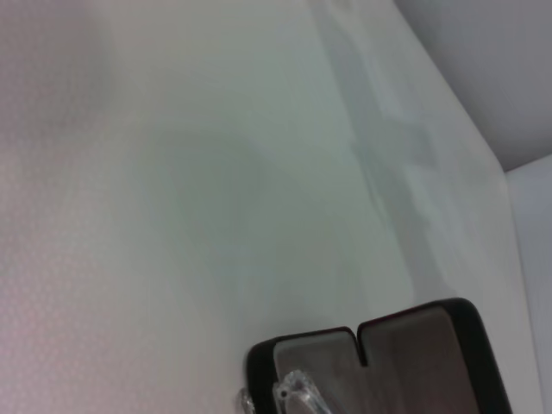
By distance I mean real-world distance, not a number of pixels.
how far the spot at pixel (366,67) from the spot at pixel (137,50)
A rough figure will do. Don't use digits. nine inches
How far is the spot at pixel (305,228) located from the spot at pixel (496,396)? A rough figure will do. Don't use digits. five inches
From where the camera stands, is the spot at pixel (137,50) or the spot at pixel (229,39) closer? the spot at pixel (137,50)
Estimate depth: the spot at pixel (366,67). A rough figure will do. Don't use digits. sixteen inches
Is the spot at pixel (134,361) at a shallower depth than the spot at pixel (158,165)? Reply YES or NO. YES
